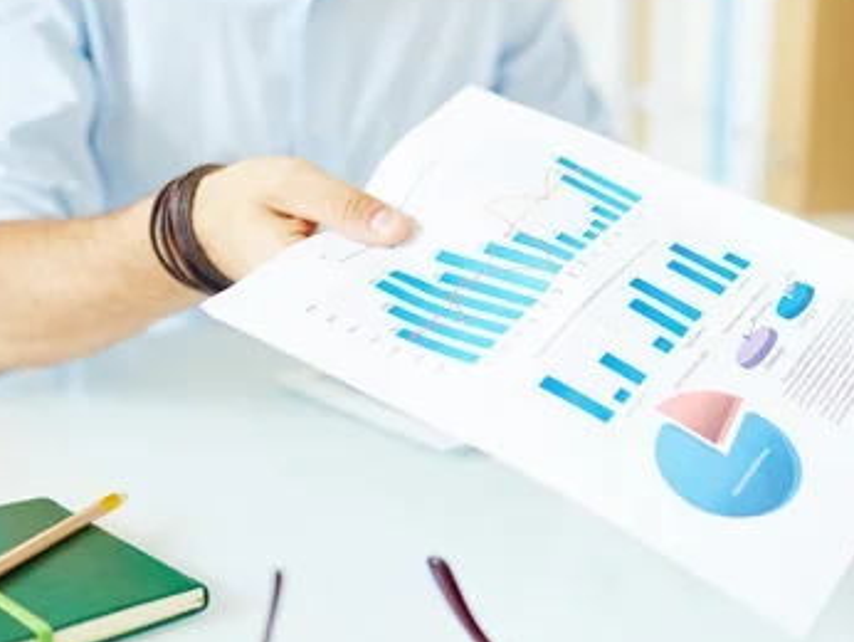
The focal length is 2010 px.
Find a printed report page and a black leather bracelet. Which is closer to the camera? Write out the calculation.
Printed report page: at (623, 341), depth ≈ 87.3 cm
Black leather bracelet: at (183, 235), depth ≈ 102.5 cm
Compare the depths: 87.3 < 102.5
Closer to the camera: printed report page
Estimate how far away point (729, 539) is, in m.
0.810
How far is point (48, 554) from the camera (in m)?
0.879
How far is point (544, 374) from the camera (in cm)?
85.2
